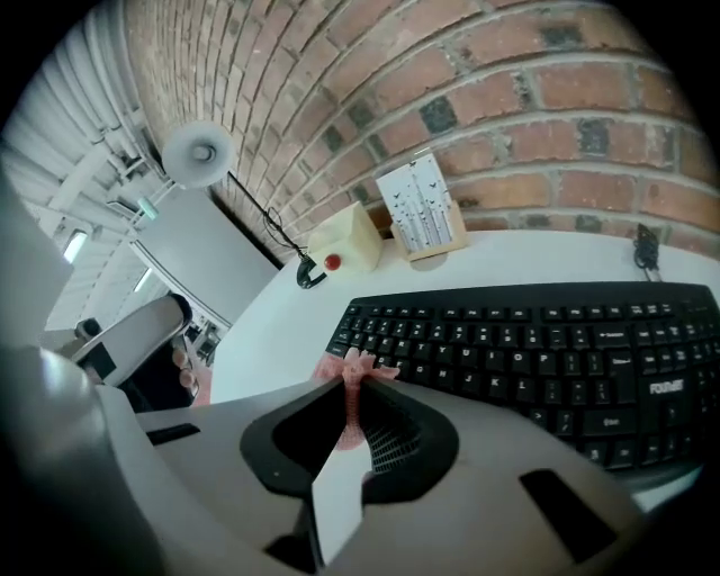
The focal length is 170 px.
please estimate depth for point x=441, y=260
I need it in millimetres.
229 millimeters or so.
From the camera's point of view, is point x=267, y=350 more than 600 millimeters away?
no
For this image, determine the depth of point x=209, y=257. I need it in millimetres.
The depth is 828 millimeters.
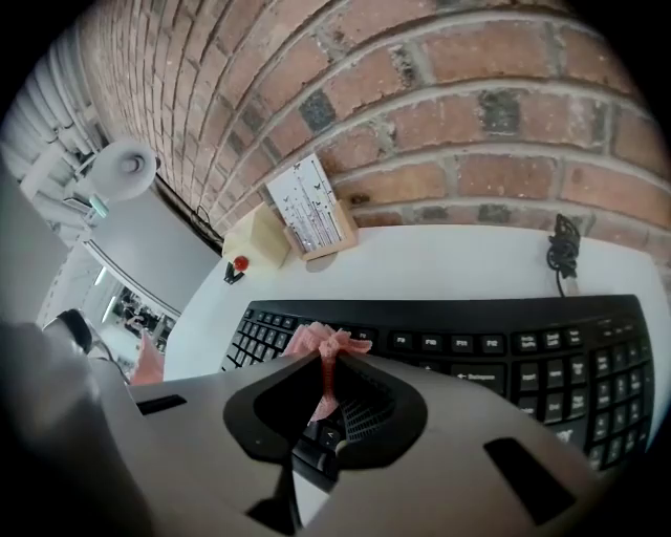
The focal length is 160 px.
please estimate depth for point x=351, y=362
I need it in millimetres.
89 millimeters or so.
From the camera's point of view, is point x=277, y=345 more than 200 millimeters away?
no
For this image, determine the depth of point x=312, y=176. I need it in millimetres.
The depth is 193 millimeters.
